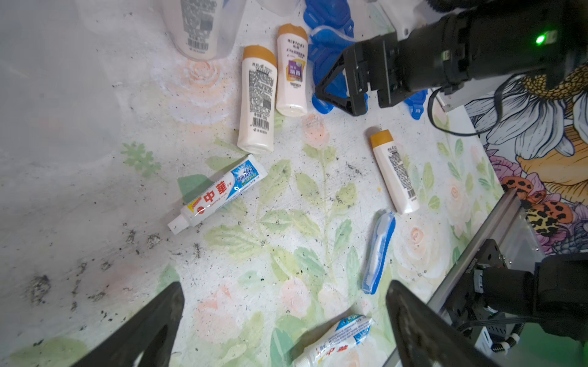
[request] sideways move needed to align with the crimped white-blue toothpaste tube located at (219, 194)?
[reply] 6.3 centimeters to the left.
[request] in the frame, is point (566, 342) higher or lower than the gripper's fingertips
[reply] Lower.
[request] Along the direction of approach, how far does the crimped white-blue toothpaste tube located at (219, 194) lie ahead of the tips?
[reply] 10.2 centimeters.
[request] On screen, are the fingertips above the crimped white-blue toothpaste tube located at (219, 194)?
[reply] No.
